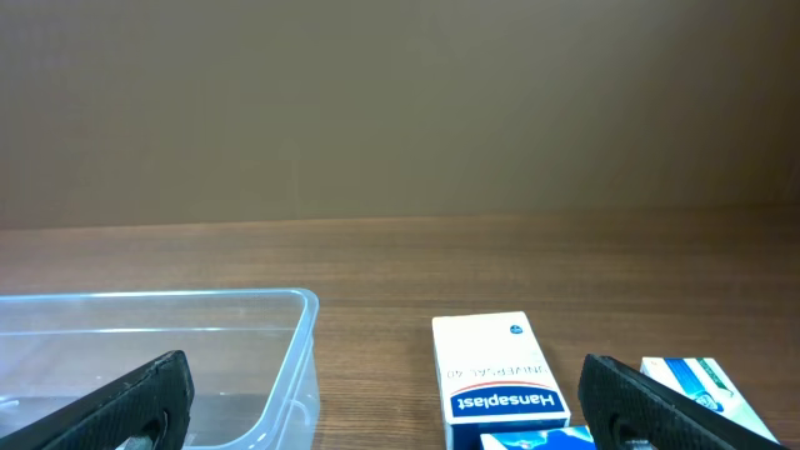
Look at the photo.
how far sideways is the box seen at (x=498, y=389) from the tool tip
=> Right: 69 millimetres
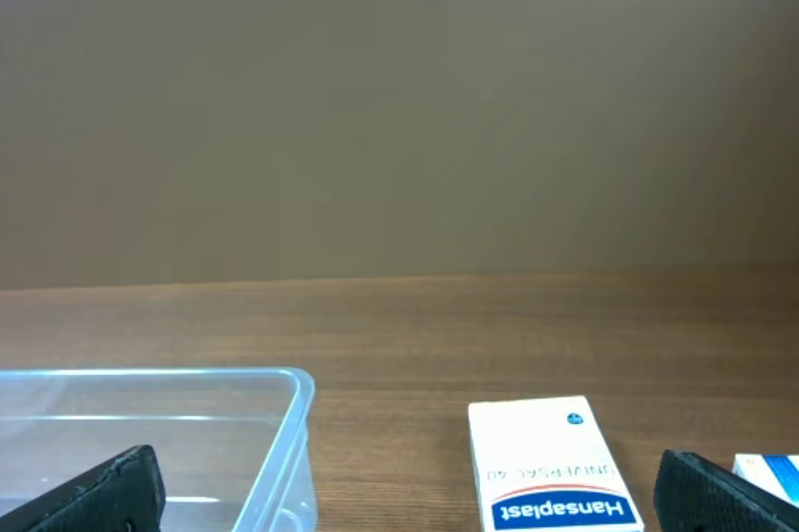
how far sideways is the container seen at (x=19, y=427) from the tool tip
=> Left: 253 millimetres
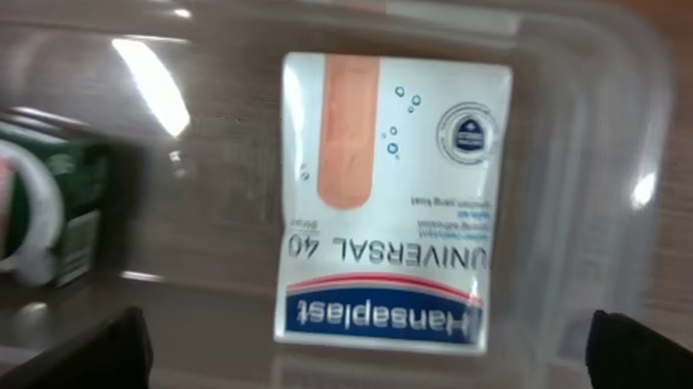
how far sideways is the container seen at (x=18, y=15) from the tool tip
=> Left: 169 millimetres
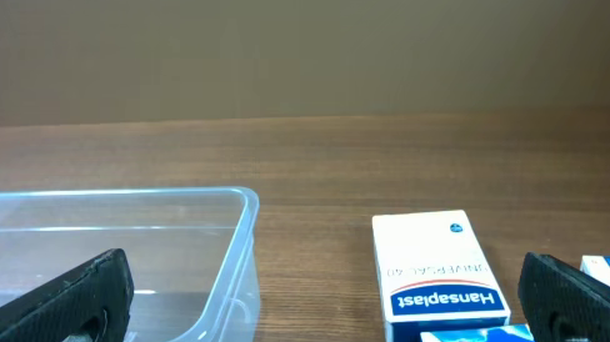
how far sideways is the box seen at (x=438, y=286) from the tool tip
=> Right: 70 millimetres
